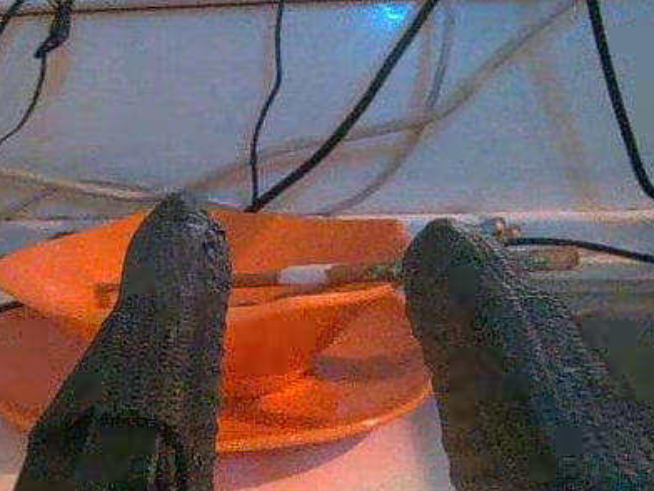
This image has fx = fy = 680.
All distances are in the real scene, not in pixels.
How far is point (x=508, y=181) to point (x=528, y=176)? roughly 1.5 cm
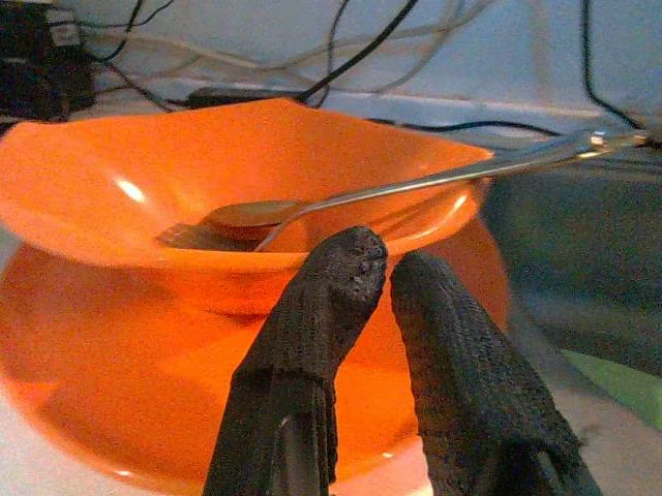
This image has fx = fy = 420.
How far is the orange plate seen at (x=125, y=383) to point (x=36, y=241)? roughly 5.8 cm
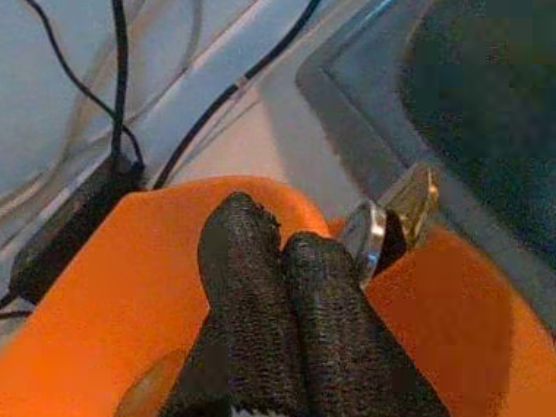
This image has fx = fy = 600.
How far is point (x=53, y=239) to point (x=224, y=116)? roughly 16.3 cm
